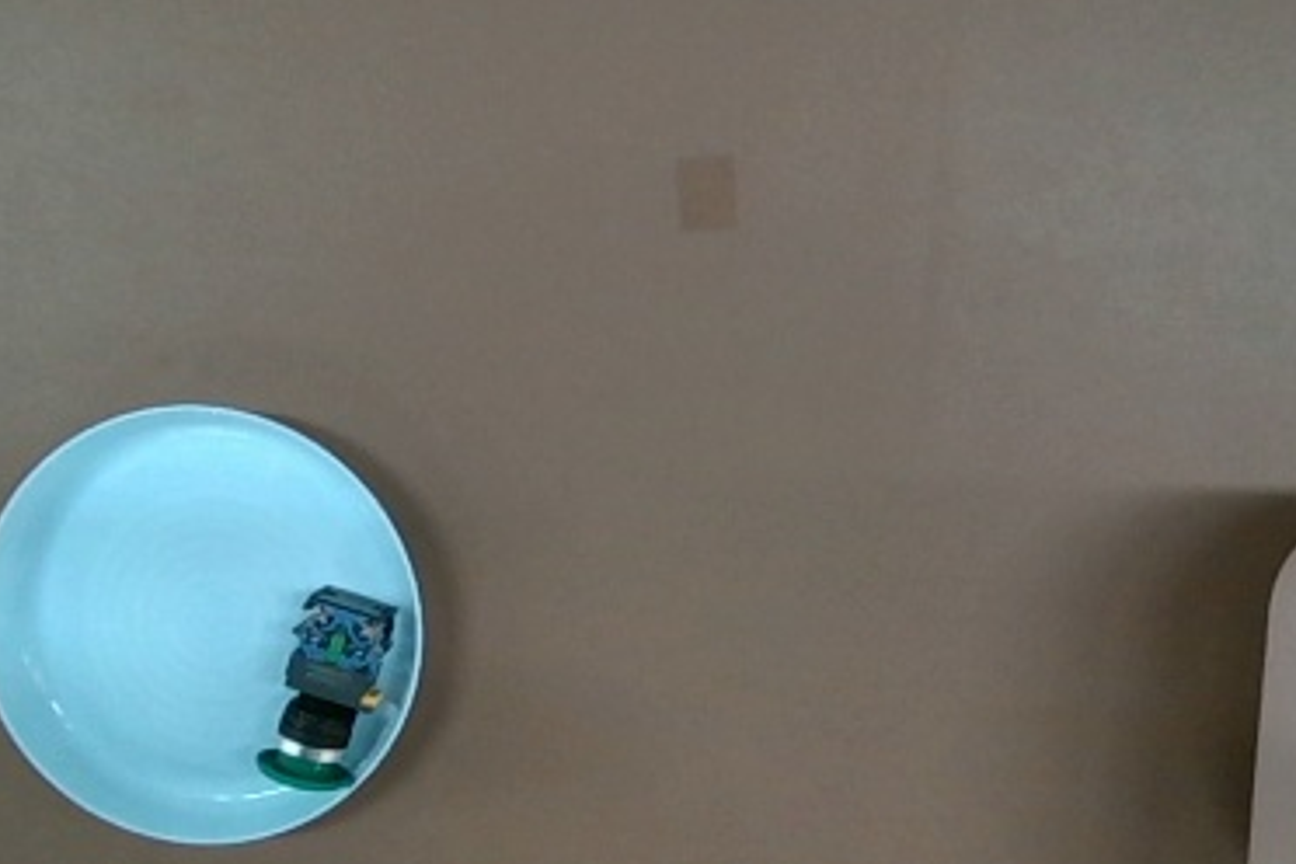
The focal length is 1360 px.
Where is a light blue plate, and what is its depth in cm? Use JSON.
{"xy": [158, 555], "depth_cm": 56.9}
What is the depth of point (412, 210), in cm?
55.5
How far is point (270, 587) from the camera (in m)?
0.571
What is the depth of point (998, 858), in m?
0.587
